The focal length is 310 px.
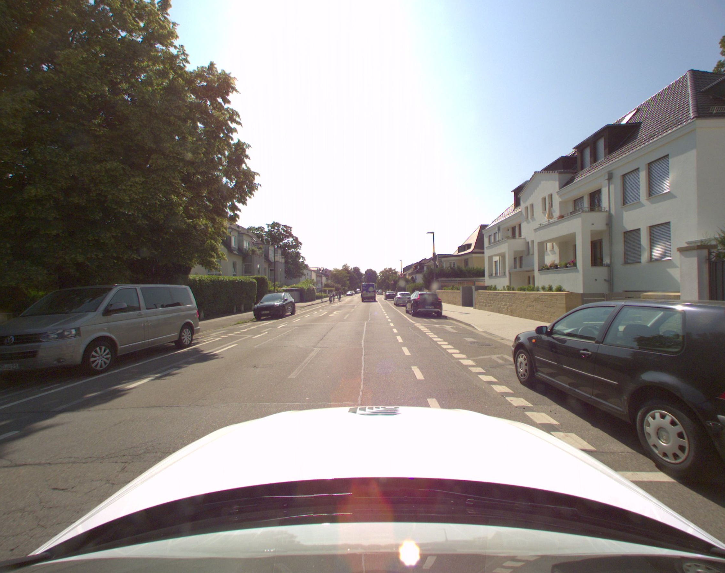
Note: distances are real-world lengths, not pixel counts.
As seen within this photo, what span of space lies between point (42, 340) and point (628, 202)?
22674mm

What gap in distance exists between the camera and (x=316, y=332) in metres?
12.1

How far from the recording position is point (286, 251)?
5825 cm

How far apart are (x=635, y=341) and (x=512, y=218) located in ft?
94.1

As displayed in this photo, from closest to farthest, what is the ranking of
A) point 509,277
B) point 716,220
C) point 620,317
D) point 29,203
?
point 620,317 → point 29,203 → point 716,220 → point 509,277

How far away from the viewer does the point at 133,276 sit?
13852mm

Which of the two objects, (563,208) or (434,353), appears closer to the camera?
(434,353)

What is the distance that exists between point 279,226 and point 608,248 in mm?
52134

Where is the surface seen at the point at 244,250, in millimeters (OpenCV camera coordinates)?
(-14569, -4431, 39059)

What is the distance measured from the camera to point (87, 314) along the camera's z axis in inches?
259

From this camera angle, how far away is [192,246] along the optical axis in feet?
44.9

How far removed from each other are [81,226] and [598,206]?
2334 cm

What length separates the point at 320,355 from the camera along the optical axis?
7491 millimetres

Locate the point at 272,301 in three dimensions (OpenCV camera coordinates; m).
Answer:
(-5.80, 0.99, 20.30)

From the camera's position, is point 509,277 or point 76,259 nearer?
point 76,259

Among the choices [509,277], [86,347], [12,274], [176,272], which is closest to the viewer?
[86,347]

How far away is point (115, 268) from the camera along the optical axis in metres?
12.0

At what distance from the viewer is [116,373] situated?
6.66 m

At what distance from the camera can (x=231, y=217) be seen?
44.3 feet

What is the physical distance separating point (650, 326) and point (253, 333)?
12064 mm

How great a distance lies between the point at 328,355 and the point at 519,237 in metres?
24.9

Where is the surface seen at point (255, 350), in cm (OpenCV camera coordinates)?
(-291, 173, 854)

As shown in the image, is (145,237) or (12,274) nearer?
(12,274)
